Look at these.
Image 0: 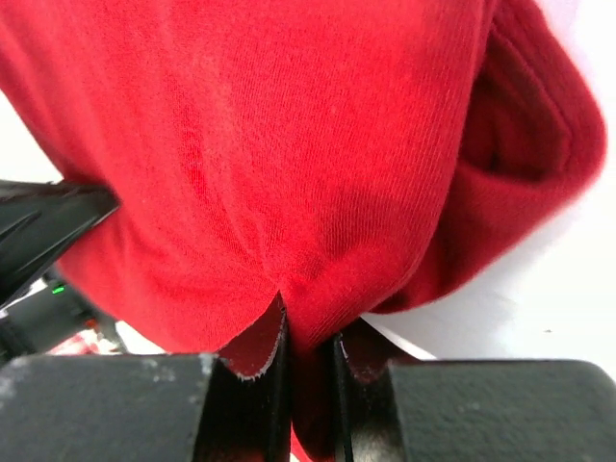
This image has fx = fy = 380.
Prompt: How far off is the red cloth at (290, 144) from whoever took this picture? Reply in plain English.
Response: The red cloth at (290, 144) lies at roughly 4.1 inches from the camera.

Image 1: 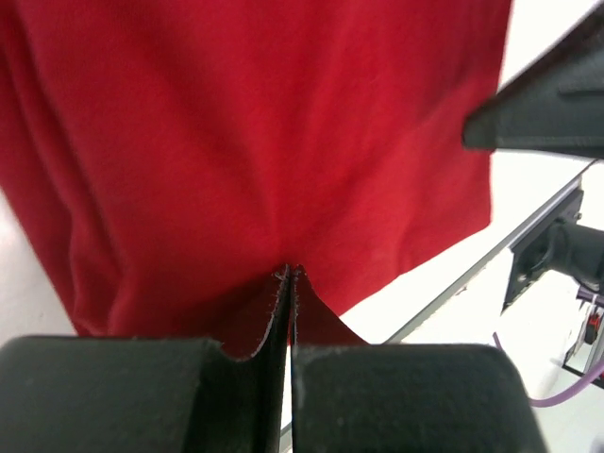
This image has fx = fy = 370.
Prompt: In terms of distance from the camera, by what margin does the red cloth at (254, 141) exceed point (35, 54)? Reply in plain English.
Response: The additional distance from the camera to the red cloth at (254, 141), beyond point (35, 54), is 1.6 inches.

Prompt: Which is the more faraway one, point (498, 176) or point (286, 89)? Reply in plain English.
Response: From the camera's viewpoint, the farther of point (498, 176) and point (286, 89) is point (498, 176).

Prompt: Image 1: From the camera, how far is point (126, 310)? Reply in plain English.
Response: The distance from the camera to point (126, 310) is 4.7 inches.

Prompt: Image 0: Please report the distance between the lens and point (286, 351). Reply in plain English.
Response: The range from the camera to point (286, 351) is 3.6 inches.

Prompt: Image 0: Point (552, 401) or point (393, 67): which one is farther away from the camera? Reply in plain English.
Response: From the camera's viewpoint, the farther of point (552, 401) and point (393, 67) is point (393, 67).

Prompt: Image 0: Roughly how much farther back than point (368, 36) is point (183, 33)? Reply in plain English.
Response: Compared with point (368, 36), point (183, 33) is farther from the lens by 1.2 inches.

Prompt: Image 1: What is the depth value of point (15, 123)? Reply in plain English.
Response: Point (15, 123) sits 3.7 inches from the camera.

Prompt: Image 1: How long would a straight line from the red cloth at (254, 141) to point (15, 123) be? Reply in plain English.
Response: The Euclidean distance from the red cloth at (254, 141) to point (15, 123) measures 2.6 inches.

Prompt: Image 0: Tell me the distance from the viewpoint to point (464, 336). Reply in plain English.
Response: From the lens, point (464, 336) is about 4.8 inches away.

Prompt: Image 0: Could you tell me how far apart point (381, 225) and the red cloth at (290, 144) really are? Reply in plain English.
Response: Measured in 3D, the distance from point (381, 225) to the red cloth at (290, 144) is 1.4 inches.

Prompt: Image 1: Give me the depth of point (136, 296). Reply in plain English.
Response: Relative to the camera, point (136, 296) sits at a depth of 4.6 inches.

